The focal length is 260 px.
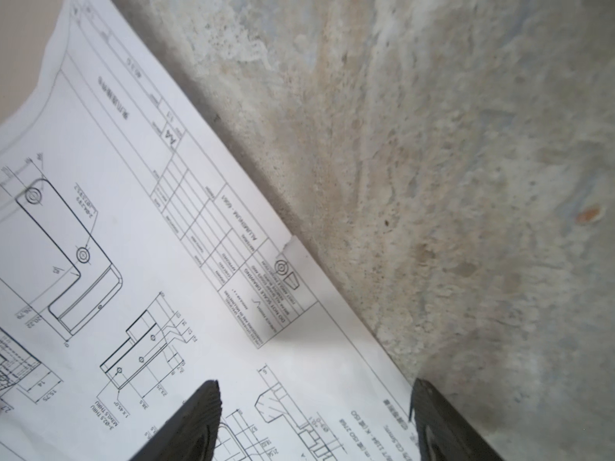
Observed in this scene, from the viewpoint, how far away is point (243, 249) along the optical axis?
0.371 ft

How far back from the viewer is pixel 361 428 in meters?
0.103

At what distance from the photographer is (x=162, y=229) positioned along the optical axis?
0.415 feet

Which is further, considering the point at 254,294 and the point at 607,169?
the point at 254,294

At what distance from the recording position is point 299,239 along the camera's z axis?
0.104m

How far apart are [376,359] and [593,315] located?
0.218 feet

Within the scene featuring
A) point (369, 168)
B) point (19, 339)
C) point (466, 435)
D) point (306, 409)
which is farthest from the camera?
point (19, 339)

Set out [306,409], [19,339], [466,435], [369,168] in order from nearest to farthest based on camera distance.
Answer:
[466,435] < [369,168] < [306,409] < [19,339]

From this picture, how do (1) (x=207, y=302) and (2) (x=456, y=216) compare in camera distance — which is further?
(1) (x=207, y=302)

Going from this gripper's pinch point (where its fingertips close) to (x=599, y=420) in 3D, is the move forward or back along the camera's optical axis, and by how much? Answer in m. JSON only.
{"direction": "back", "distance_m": 0.020}

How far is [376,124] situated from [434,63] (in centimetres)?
2.3

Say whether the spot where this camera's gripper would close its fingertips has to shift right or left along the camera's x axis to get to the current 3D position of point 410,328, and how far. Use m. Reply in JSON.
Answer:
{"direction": "right", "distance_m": 0.035}

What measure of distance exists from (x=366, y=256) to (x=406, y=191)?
25 mm

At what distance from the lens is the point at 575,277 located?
0.235 feet

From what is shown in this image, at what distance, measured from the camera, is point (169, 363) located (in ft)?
0.449

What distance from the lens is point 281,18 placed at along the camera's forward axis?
9.6 centimetres

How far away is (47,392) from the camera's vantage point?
0.552 feet

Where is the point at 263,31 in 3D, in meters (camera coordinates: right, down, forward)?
(-0.016, -0.068, 0.099)

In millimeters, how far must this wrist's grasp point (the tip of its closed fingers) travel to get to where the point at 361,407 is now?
26

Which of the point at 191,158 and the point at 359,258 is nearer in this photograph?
the point at 359,258

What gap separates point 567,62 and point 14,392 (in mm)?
312

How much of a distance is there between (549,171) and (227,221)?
113 mm

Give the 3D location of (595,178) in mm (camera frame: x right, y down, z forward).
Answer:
(78, -13, 68)

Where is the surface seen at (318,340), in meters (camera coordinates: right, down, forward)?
(0.005, 0.043, 0.106)

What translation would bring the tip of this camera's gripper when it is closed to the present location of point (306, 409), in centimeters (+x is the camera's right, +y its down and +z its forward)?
(-0.3, 2.0, 2.1)

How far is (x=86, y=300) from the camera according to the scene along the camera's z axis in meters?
0.150

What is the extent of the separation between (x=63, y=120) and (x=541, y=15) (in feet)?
0.657
